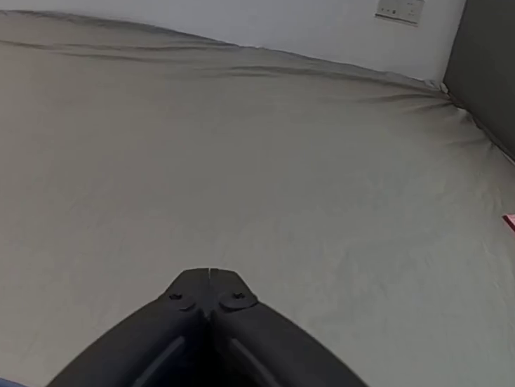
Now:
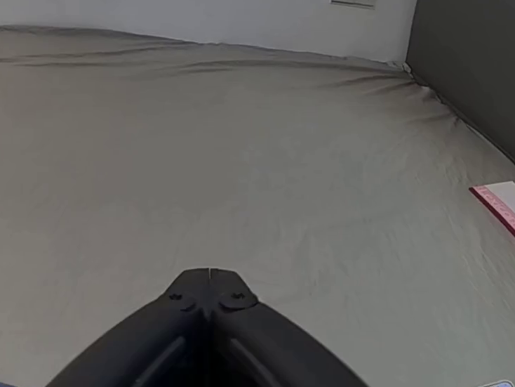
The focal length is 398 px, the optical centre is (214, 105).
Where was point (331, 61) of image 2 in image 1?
[370, 75]
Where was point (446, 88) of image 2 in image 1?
[483, 113]
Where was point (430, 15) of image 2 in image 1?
[472, 37]
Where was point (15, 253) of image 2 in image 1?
[52, 251]
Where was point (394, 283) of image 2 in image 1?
[431, 308]
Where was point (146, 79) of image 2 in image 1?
[187, 78]
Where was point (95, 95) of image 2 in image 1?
[136, 91]
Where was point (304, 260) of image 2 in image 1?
[345, 279]
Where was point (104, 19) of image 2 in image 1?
[145, 14]
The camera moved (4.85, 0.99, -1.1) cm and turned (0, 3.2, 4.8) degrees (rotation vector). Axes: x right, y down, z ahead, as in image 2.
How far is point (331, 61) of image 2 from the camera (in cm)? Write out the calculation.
In image 1: (370, 75)
Lens distortion: too large to triangulate
Depth by eye ≈ 138.6 cm
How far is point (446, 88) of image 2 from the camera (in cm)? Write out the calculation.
In image 1: (483, 113)
Lens distortion: too large to triangulate
Depth by eye ≈ 113.3 cm
